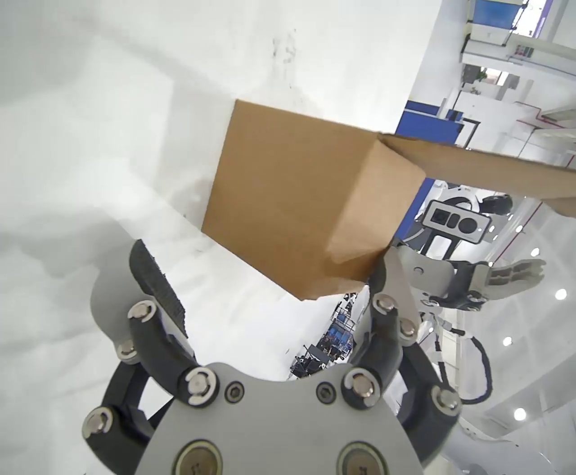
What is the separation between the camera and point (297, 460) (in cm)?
4.5

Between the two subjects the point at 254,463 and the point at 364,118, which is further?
the point at 364,118

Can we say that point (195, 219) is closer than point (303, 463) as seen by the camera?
No

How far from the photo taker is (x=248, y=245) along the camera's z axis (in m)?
0.12

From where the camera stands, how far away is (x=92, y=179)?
3.05 inches

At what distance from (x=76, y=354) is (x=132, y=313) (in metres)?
0.07

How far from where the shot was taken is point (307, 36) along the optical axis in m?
0.13

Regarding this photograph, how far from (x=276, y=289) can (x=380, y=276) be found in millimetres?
202

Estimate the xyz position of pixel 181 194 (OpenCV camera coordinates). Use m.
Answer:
(-0.052, -0.026, 0.112)

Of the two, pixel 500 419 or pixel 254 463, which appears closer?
pixel 254 463

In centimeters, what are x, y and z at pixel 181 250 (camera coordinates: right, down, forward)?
(-6.0, 0.4, 12.9)

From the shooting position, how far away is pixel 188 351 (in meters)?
0.08

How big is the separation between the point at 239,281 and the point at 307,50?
0.609 ft

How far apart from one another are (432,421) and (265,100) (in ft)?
0.54

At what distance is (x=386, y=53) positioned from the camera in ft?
0.77

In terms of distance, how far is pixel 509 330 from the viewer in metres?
4.85

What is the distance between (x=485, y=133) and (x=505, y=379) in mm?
5947

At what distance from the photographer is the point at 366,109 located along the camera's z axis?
0.26 meters

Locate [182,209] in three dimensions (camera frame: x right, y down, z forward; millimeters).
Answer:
(-54, -19, 117)

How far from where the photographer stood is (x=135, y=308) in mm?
75

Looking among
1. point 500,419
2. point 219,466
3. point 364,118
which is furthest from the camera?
point 500,419

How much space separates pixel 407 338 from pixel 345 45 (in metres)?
0.22

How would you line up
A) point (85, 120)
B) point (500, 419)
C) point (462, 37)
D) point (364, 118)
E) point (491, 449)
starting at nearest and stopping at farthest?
point (85, 120) → point (364, 118) → point (491, 449) → point (462, 37) → point (500, 419)
